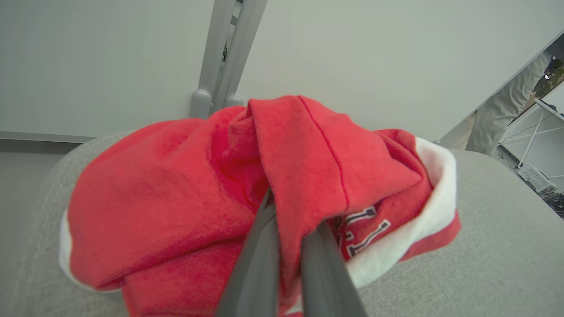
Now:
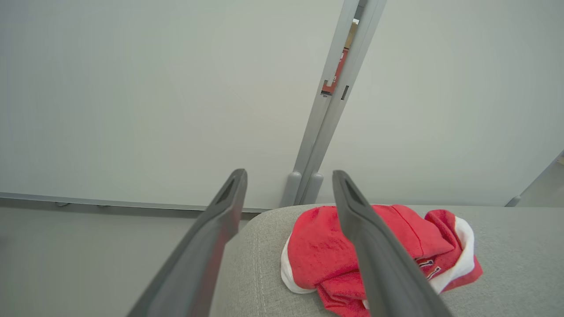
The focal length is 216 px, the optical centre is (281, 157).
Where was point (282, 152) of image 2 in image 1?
[176, 58]
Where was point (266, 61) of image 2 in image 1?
out of view
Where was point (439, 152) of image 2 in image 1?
[374, 87]
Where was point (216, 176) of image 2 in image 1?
[66, 89]
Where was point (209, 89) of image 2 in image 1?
out of view
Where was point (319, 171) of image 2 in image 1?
[237, 92]
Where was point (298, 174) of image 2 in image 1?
[207, 94]
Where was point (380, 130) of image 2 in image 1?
[315, 46]
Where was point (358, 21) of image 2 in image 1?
out of view
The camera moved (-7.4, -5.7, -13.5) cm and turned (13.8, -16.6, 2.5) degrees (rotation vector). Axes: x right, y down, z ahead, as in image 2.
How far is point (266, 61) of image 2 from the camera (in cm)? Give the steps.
In image 1: out of view, so can't triangulate
Estimated depth ≈ 46.0 cm
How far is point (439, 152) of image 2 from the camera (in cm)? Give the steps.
In image 1: (374, 87)
Lens distortion: small
Without the rotation = (374, 87) rotated by (-13.8, 16.6, -2.5) degrees = (451, 128)
Disparity in y = 128 − 152 = -24 px
Pixels from centre = 128 − 157 = -29 px
Depth = (focal length × move down − pixels from centre × move ahead) ÷ disparity = (216 × (-5.7) − (-29) × (-13.5)) ÷ (-24) = (-1231.2 − 391.5) ÷ (-24) = -1622.7 ÷ (-24) = 67.6 cm
